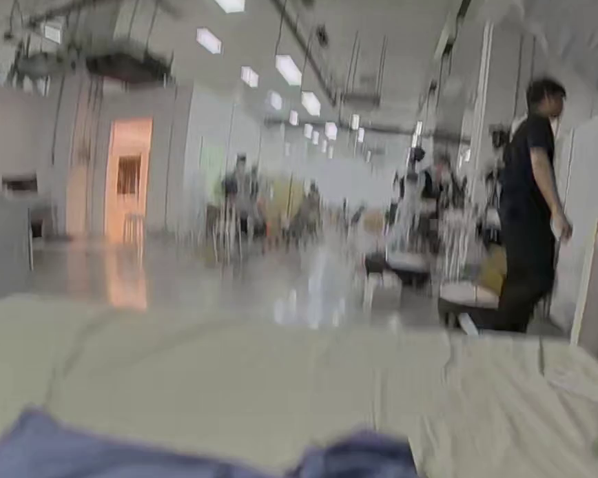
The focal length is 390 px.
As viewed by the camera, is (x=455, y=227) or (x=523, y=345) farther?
(x=455, y=227)

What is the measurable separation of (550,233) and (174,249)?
18.201 ft

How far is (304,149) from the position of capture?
752.9 cm

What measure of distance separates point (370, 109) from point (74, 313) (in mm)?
7398

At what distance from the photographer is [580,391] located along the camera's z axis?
602mm

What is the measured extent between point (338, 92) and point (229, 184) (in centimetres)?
304.5

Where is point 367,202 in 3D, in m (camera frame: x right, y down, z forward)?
(1.261, -0.694, 7.311)

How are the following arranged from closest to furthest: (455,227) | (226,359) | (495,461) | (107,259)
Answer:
(495,461) → (226,359) → (455,227) → (107,259)

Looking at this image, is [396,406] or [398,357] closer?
[396,406]

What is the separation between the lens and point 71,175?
7.007 metres

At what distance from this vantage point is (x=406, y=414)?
0.577 metres

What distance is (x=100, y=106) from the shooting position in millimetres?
7494

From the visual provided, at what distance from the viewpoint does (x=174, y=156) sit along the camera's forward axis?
7277mm

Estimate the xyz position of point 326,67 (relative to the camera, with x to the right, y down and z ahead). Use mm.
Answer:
(415, -3547, 7740)

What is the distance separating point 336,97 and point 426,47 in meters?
2.025

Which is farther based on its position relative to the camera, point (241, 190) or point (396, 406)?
point (241, 190)

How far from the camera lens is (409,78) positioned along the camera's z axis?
7.361 metres

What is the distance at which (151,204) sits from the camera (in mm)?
7424

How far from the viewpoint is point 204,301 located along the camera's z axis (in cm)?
355.3

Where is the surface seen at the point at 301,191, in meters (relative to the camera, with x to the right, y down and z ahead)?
(0.027, -0.877, 7.231)

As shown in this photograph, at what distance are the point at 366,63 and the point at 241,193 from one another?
12.162ft

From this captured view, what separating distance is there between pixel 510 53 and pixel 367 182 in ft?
11.359

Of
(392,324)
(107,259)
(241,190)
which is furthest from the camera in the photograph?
(241,190)
